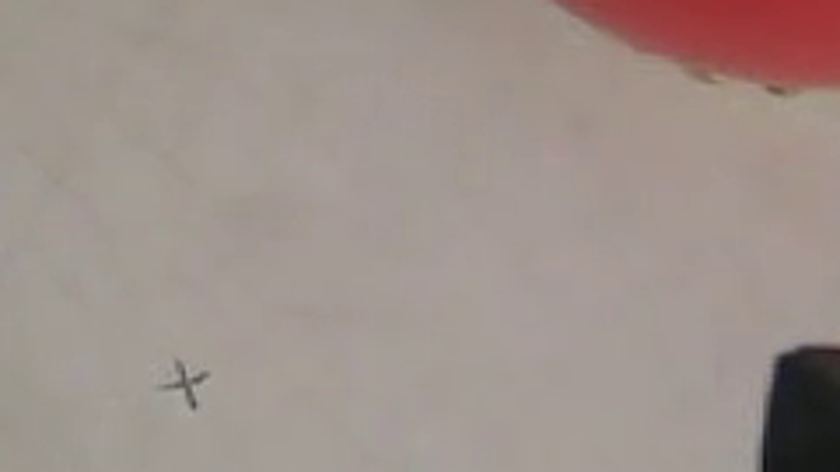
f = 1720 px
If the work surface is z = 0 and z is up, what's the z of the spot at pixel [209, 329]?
about 0.0 inches
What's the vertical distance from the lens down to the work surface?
about 11.4 inches
